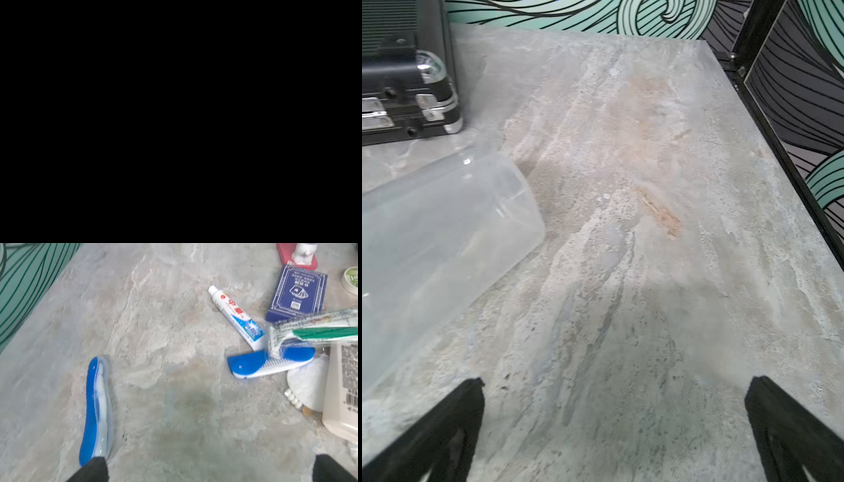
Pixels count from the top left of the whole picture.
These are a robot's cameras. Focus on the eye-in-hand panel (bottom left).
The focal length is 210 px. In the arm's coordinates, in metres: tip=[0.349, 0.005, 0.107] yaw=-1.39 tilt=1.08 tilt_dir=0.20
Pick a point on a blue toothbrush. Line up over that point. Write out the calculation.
Blue toothbrush: at (97, 409)
Where the gripper would land: (212, 480)
Offset right in the picture ≈ -0.113 m
Offset up in the picture ≈ 0.055 m
Picture right, in the arm's axes = (cos(yaw), sin(yaw)) = (cos(-1.39), sin(-1.39)) = (0.180, -0.984)
Picture up, in the arm's axes = (-sin(yaw), cos(yaw)) = (0.984, 0.180)
Move = offset right × picture right + offset up × picture up = -0.113 × (0.180, -0.984) + 0.055 × (0.984, 0.180) = (0.034, 0.121) m
New position = tip + move = (0.349, 0.005) + (0.034, 0.121) = (0.383, 0.126) m
Length of the move = √(0.034² + 0.121²) = 0.126 m
Lined up already (within 0.02 m)? 0.126 ≥ 0.02, so no
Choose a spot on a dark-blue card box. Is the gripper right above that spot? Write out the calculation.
Dark-blue card box: at (298, 293)
Where the gripper would land: (212, 480)
Offset right in the picture ≈ 0.113 m
Offset up in the picture ≈ 0.189 m
Picture right, in the arm's axes = (cos(yaw), sin(yaw)) = (cos(-1.39), sin(-1.39)) = (0.180, -0.984)
Picture up, in the arm's axes = (-sin(yaw), cos(yaw)) = (0.984, 0.180)
Move = offset right × picture right + offset up × picture up = 0.113 × (0.180, -0.984) + 0.189 × (0.984, 0.180) = (0.206, -0.077) m
New position = tip + move = (0.349, 0.005) + (0.206, -0.077) = (0.555, -0.072) m
Length of the move = √(0.206² + (-0.077)²) = 0.220 m
Lined up (within 0.02 m)? 0.220 ≥ 0.02, so no
